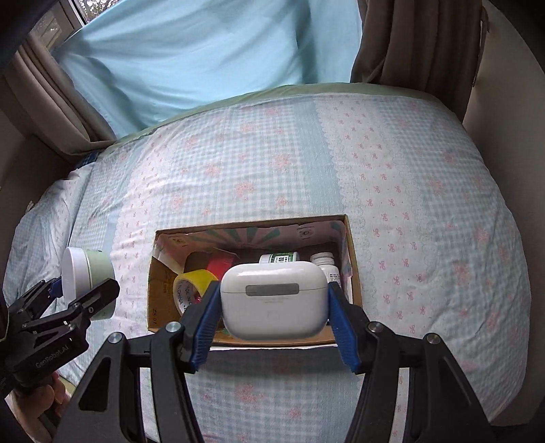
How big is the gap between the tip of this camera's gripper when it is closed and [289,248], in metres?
0.24

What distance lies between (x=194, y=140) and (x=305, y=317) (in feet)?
1.96

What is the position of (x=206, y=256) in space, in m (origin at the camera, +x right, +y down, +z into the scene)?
(-0.129, 0.045, 0.387)

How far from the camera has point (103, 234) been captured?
49.4cm

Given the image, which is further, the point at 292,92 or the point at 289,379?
the point at 292,92

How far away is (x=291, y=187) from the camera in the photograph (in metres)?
0.42

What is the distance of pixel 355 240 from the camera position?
35.7cm

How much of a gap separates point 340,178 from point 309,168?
0.07m

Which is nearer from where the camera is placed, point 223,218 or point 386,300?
point 386,300

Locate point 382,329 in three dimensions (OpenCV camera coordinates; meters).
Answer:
(0.043, 0.038, 0.068)

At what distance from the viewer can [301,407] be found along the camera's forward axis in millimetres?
258

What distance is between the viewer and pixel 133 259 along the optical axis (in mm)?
431

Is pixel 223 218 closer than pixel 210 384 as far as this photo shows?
No

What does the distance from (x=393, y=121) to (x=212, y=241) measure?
1.778ft

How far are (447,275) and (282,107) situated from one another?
584 millimetres

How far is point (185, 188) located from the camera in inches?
18.75

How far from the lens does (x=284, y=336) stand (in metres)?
0.10

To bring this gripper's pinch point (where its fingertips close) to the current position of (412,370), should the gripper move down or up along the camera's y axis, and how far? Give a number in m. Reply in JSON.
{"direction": "down", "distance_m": 0.019}

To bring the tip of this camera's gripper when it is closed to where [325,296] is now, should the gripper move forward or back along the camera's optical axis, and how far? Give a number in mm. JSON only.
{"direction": "back", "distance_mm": 29}

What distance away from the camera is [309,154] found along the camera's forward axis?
441mm

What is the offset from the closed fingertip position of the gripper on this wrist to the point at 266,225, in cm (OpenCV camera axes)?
(-1.1, -4.7, 16.8)

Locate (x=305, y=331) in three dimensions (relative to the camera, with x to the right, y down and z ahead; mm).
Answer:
(16, 50, 97)

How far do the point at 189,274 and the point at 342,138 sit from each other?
437 millimetres

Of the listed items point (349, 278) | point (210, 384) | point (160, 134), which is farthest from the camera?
point (160, 134)

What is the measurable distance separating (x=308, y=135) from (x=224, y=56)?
0.57 m

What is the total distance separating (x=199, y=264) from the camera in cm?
38.4

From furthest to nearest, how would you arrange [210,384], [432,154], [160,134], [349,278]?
1. [160,134]
2. [432,154]
3. [210,384]
4. [349,278]
